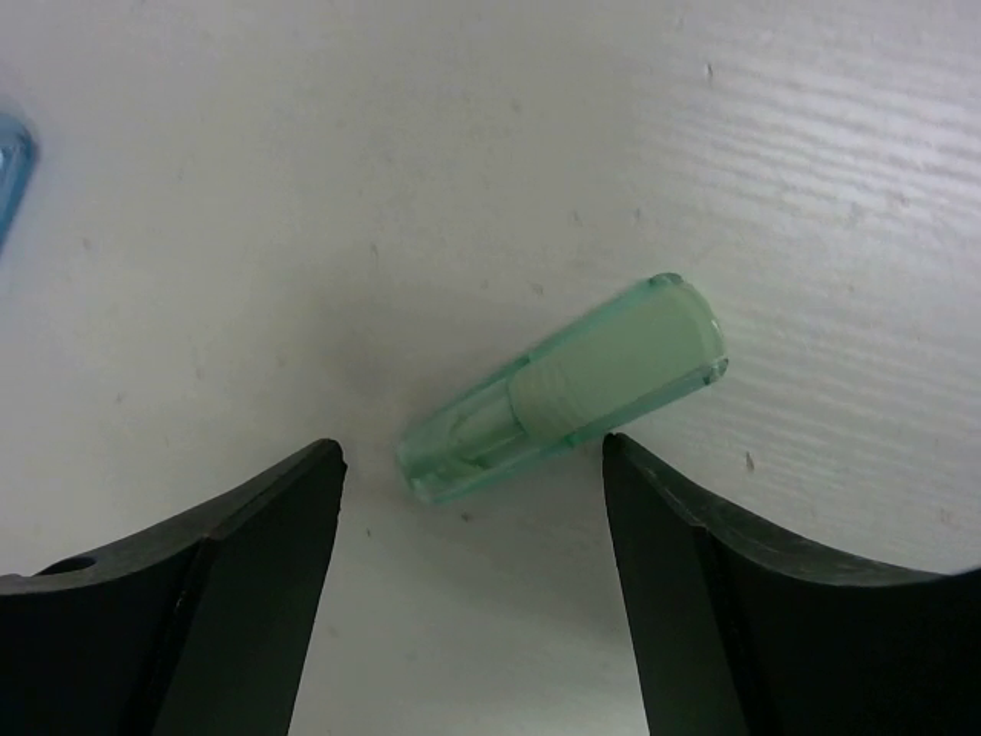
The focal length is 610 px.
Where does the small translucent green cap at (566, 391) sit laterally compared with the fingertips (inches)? 1 in right.
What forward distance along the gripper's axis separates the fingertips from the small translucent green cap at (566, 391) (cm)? 1 cm.
